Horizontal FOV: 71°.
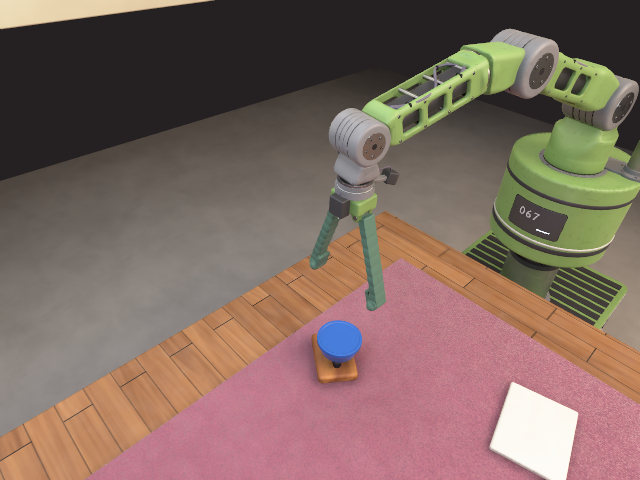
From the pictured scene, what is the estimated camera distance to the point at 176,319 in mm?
2107

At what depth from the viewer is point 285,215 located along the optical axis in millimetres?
2792

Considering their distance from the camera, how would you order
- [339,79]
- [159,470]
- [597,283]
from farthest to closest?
1. [339,79]
2. [597,283]
3. [159,470]

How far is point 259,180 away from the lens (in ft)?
10.197

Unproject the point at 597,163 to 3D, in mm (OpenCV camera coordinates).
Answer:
(715, -197, 1164)

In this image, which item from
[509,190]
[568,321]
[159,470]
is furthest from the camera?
[509,190]

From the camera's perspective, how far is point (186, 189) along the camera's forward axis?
117.64 inches

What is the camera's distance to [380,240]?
142.6cm

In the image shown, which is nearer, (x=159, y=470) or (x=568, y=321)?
(x=159, y=470)

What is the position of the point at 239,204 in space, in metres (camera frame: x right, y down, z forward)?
(-0.512, -0.226, 2.870)

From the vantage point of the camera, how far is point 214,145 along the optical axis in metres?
3.494

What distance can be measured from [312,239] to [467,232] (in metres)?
0.937

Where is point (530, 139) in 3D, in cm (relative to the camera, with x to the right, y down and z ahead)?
(62.8, -30.0, 134.6)

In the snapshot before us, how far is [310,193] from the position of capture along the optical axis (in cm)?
299.9

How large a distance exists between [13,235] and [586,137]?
2800mm

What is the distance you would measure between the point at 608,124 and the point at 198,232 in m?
2.095

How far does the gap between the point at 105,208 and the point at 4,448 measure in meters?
2.128

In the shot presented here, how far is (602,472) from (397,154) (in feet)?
9.291

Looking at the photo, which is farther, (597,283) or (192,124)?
(192,124)

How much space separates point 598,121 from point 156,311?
1896 mm

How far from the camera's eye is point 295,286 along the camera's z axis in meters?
1.251

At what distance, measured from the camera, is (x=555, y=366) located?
1.060 m

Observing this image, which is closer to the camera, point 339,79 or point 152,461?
point 152,461
